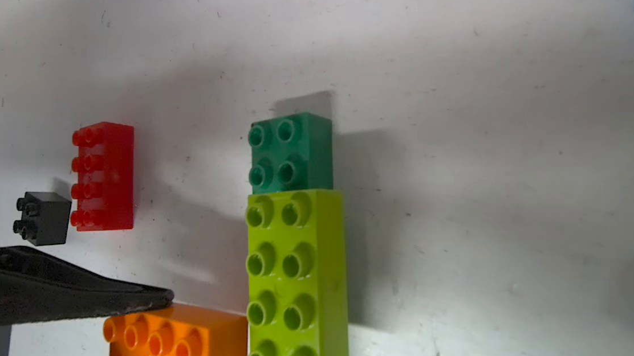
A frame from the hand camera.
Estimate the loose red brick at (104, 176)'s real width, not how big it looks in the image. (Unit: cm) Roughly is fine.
3 centimetres
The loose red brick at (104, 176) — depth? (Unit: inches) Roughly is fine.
9 inches
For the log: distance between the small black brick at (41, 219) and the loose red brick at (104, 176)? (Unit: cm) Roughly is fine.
9 centimetres
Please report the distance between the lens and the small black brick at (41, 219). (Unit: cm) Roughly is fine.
28 centimetres
